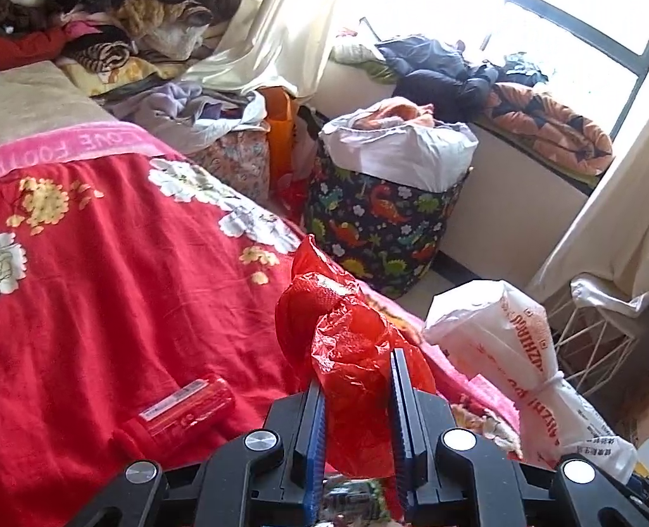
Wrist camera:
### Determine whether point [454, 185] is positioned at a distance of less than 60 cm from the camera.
No

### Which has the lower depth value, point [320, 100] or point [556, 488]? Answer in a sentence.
Of point [320, 100] and point [556, 488], the shallower in depth is point [556, 488].

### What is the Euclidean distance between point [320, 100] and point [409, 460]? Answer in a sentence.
As the crow flies, point [320, 100] to point [409, 460] is 179 cm.

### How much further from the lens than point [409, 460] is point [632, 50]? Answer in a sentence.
With point [409, 460] set to zero depth, point [632, 50] sits at 130 cm.

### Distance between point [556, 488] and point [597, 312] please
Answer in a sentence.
In the real scene, point [556, 488] and point [597, 312] are separated by 134 cm, point to point.

